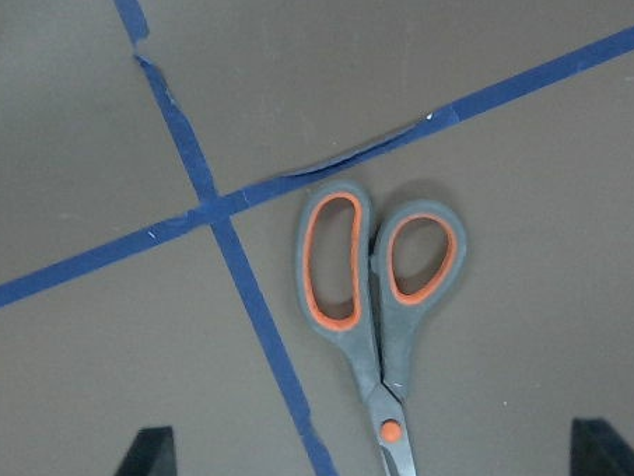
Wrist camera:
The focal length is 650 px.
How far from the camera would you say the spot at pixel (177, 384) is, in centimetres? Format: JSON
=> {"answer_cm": 31.5}
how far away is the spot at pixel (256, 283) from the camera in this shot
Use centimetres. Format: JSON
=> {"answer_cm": 30.7}
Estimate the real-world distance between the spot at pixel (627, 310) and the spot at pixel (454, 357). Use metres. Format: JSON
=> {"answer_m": 0.085}
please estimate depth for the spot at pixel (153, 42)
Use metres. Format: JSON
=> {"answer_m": 0.288}
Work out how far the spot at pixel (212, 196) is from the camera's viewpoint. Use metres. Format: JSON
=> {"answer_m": 0.300}
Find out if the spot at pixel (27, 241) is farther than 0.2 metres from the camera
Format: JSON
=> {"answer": true}
